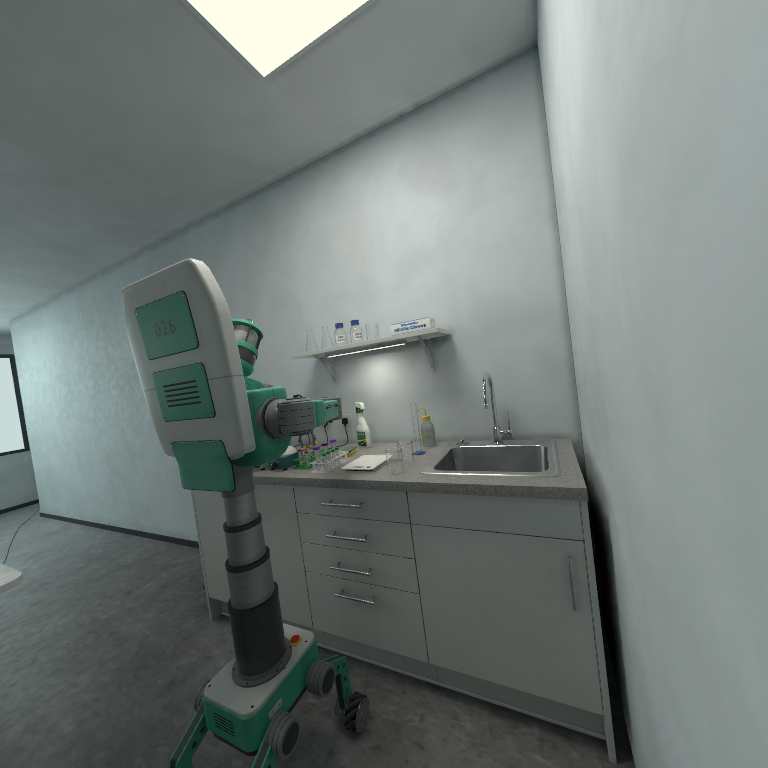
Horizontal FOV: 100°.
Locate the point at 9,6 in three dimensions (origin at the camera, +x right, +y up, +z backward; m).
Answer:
(-1.246, 1.256, -1.066)

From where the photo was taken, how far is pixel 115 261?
3003mm

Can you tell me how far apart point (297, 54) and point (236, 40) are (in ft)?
0.76

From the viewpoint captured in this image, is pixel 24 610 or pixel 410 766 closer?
pixel 410 766

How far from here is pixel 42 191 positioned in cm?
195.3

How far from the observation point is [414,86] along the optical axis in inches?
61.69

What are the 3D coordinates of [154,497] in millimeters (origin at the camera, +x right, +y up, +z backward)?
(-2238, -1107, -3124)

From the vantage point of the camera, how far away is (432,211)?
170.3 centimetres

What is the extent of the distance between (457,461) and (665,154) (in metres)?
1.44

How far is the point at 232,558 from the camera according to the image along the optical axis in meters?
1.05

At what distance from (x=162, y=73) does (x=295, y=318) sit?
1237 millimetres

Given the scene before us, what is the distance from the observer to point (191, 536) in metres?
2.91

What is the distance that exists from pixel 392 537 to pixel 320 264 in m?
1.63

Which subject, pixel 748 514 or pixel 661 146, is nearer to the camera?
pixel 748 514

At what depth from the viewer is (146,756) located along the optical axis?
122.0cm

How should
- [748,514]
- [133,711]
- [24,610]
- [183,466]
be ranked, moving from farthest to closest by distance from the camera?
[24,610] → [133,711] → [183,466] → [748,514]

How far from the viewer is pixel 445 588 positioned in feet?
4.02

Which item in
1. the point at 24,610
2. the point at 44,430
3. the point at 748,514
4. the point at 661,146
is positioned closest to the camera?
the point at 748,514

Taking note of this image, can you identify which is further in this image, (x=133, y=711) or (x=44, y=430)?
(x=44, y=430)

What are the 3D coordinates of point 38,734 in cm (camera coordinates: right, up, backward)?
(-146.7, -148.8, -136.0)

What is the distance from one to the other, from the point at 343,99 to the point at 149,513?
3795mm

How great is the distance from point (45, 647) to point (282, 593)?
156.2 cm

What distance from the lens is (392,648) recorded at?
4.447 feet
